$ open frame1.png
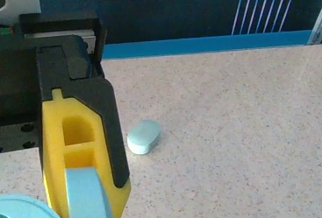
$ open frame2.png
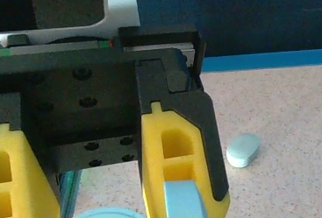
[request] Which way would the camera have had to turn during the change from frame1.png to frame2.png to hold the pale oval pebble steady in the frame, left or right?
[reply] right
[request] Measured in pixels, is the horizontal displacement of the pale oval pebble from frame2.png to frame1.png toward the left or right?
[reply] left
